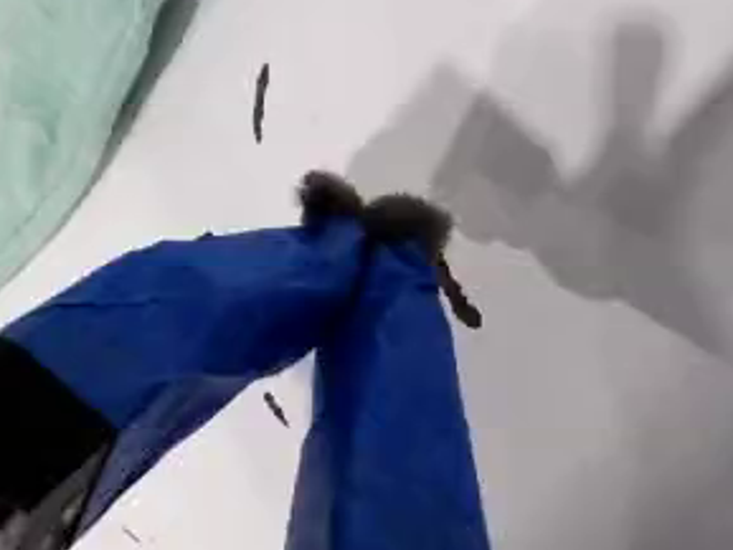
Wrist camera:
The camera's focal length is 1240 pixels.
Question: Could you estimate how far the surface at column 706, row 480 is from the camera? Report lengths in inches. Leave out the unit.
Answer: 6.4

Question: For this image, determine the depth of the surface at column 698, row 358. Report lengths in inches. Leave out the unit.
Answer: 6.3

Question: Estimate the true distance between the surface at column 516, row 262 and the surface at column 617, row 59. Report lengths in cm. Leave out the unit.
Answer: 3.1

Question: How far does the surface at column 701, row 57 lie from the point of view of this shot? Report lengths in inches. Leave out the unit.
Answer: 5.9

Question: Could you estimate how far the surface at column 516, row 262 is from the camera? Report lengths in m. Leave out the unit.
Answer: 0.171

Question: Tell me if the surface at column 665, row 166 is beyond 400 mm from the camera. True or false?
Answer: false

